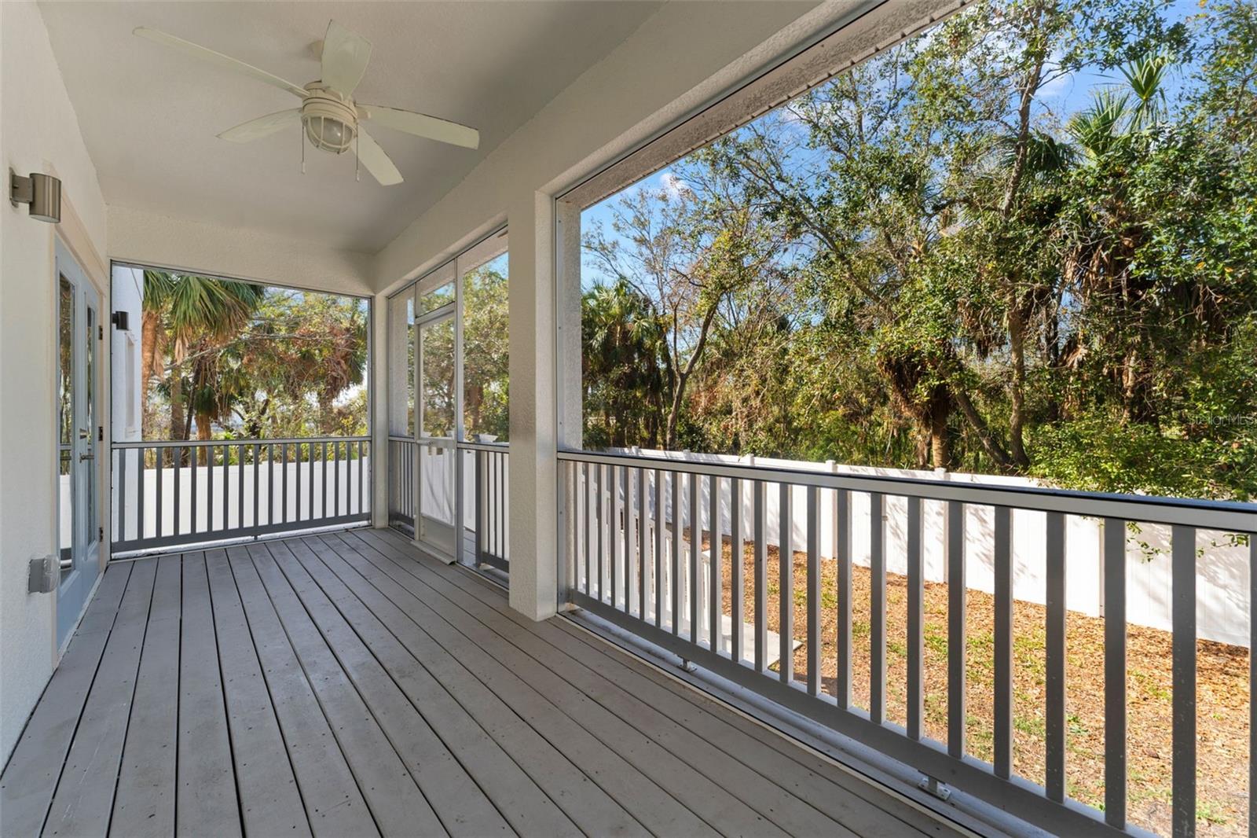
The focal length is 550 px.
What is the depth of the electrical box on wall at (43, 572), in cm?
206.8
